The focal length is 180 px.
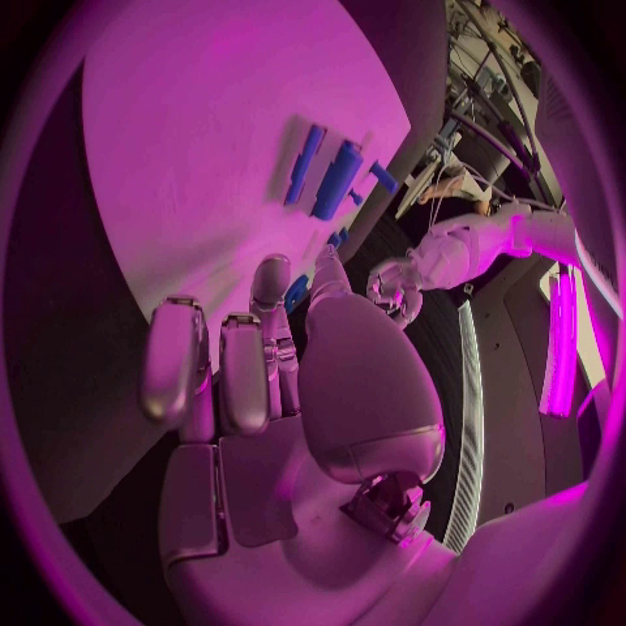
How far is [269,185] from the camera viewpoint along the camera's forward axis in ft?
0.377

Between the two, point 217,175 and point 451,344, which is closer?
point 217,175

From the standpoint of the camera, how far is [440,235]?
0.286m

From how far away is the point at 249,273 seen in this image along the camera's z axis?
17.7 cm

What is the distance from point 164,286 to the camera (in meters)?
0.094

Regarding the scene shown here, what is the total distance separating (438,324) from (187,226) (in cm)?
218.0

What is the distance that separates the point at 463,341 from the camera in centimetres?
175.3

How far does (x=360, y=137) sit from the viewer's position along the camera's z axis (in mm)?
147

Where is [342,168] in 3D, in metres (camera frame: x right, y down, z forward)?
(0.027, -0.092, 0.122)

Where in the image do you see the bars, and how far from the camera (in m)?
(338, 180), 0.130 m

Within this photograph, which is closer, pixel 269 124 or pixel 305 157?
pixel 269 124

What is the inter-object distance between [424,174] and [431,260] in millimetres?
1337

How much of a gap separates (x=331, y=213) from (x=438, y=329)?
2.023m

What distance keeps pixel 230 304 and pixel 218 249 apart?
7.5 cm

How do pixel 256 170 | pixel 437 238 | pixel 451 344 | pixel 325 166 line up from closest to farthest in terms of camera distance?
pixel 256 170, pixel 325 166, pixel 437 238, pixel 451 344

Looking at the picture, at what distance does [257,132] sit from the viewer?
0.077 meters

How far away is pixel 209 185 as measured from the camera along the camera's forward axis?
0.078 meters

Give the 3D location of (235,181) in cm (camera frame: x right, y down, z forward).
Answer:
(-4.4, -6.3, 9.0)
